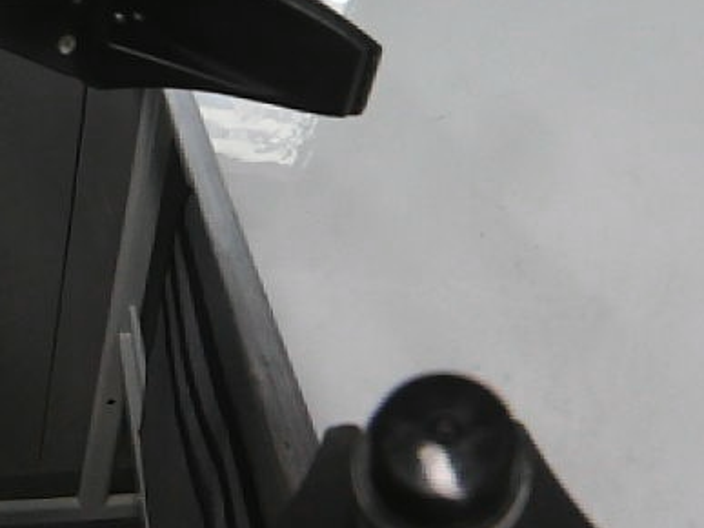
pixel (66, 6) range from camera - 24.5 cm.
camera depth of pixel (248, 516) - 51.6 cm.
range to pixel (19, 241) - 105.0 cm.
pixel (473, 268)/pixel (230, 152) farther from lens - Pixel (230, 152).
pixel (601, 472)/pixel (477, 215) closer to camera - Pixel (601, 472).
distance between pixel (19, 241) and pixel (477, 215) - 76.2 cm.
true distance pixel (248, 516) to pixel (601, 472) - 26.2 cm.
